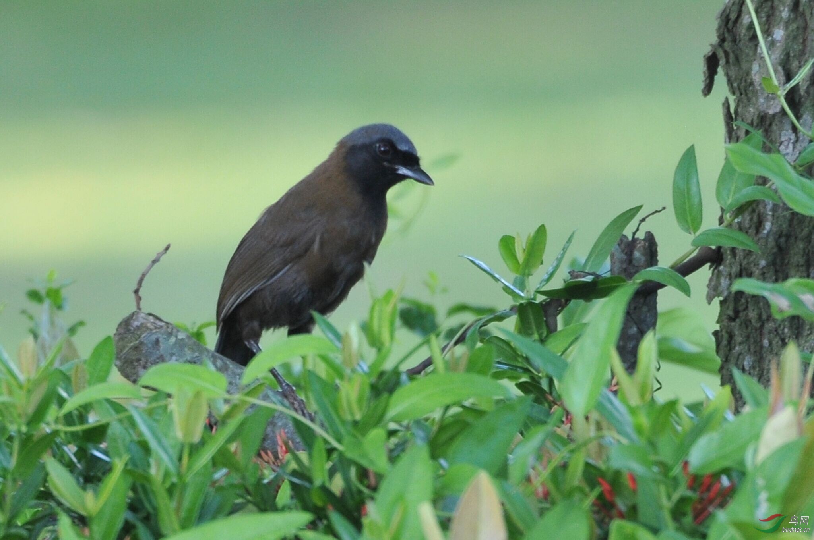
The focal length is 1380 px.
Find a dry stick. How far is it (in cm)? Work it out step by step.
Position in the image: (549, 313)
Edge pixels: (405, 372), (720, 255)
Apparent size = sqrt((720 - 405)^2 + (372 - 255)^2) = 336 px
Real size ≈ 29.0 cm
Depth = focal length * real size / apparent size = 1380 * 29.0 / 336 = 119.1 cm
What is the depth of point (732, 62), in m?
1.257
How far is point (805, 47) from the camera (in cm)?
119.0
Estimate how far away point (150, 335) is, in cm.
122.4
